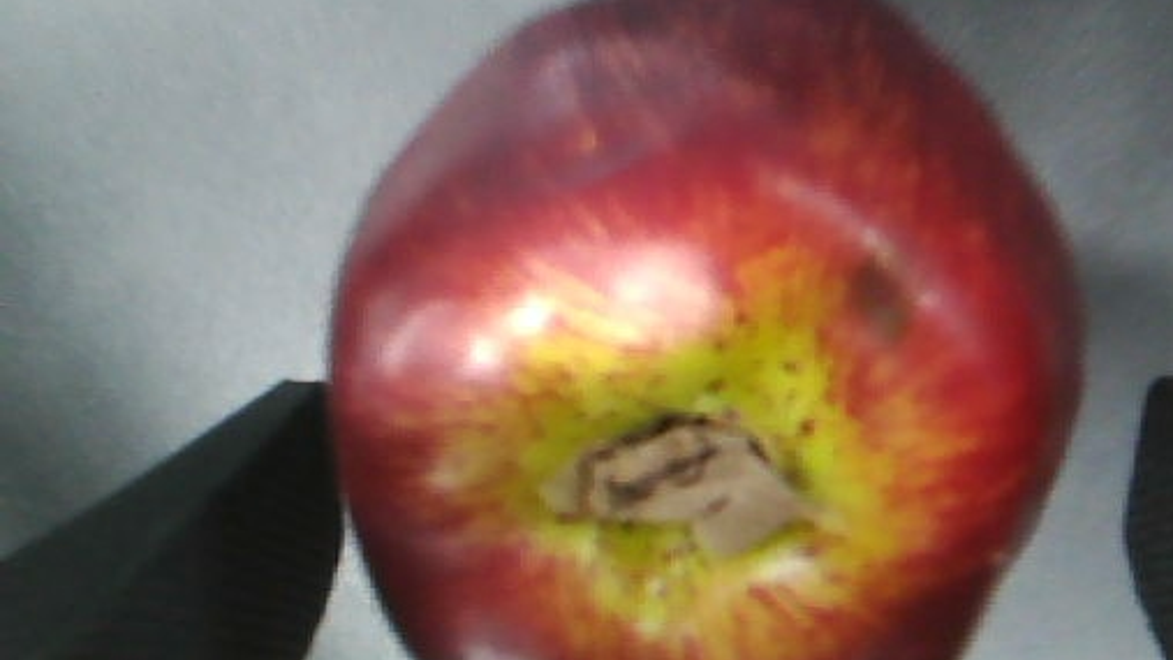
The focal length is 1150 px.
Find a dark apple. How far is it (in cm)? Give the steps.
Position in the image: (706, 383)
Edges: (364, 220), (1039, 500)
Size in the image = √((1039 - 364)² + (500 - 220)²) = 731 px
True size ≈ 5.6 cm
Depth = focal length · true size / size in the image = 1150 · 5.6 / 731 = 8.8 cm
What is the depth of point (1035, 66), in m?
0.156
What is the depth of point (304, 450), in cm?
10.7
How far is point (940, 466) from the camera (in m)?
0.081
